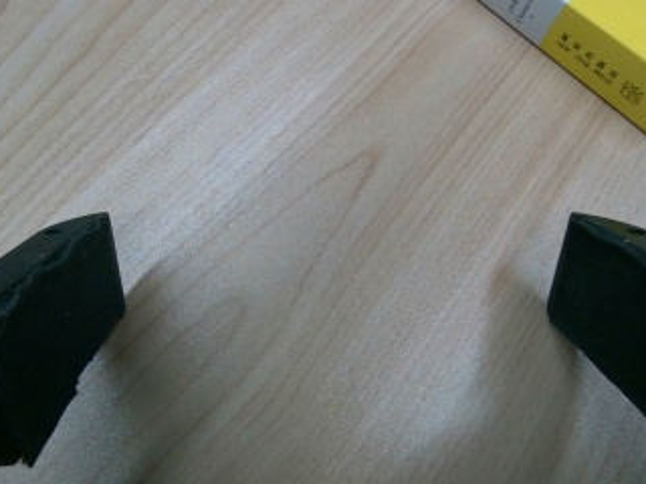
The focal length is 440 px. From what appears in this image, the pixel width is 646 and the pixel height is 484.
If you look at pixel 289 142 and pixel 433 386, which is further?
pixel 289 142

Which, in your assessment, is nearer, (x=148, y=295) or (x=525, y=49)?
(x=148, y=295)

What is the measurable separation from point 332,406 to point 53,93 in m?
0.106

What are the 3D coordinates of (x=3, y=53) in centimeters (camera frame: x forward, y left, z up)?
(11.6, 8.9, 5.3)

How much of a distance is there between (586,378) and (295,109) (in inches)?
3.56

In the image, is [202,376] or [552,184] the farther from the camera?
[552,184]

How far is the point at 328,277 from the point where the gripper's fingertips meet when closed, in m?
0.016

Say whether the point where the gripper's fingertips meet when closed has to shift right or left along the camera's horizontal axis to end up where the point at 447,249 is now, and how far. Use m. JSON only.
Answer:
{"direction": "right", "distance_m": 0.023}

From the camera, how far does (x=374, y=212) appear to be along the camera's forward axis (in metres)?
0.104

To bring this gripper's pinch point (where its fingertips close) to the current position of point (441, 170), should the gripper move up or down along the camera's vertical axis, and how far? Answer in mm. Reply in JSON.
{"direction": "up", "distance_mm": 24}

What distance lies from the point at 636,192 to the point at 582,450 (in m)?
0.063

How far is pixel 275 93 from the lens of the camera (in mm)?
116

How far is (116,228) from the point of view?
9.9 cm

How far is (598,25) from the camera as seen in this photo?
11.0 cm

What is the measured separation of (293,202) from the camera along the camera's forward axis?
0.340 ft

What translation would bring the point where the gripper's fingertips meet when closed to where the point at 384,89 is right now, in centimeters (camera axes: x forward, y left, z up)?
(0.5, -1.1, 4.7)

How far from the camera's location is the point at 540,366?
3.63 inches

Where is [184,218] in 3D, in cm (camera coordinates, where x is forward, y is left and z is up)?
(10.1, 3.2, 0.5)

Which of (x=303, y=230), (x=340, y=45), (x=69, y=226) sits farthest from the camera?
(x=340, y=45)

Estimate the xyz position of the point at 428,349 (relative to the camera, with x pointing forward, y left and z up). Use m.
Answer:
(0.092, -0.022, -0.023)

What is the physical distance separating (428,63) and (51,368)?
114 mm

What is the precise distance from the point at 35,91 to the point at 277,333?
9.2 centimetres

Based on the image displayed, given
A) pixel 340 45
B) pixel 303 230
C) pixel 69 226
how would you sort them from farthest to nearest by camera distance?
pixel 340 45 > pixel 303 230 > pixel 69 226

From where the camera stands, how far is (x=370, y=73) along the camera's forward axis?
4.72 inches

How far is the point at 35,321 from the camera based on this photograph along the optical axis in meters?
0.058

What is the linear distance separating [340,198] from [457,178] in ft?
0.097

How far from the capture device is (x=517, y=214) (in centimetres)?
10.6
